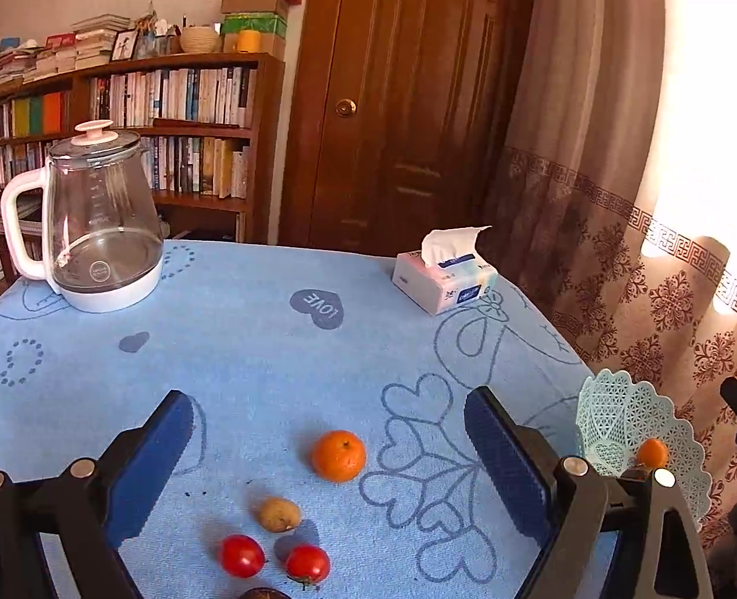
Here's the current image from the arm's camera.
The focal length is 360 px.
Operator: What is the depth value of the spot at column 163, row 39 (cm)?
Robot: 86.1 centimeters, roughly.
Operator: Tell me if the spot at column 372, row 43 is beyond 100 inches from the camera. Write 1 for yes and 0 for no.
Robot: 0
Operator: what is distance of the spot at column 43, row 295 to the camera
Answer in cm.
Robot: Roughly 30.7 centimeters from the viewpoint.
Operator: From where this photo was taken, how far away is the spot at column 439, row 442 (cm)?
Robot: Maybe 29.3 centimeters.
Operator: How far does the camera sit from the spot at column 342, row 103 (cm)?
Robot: 119.0 centimeters or so.
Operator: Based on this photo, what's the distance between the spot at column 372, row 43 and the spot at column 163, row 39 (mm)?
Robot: They're about 760 millimeters apart.
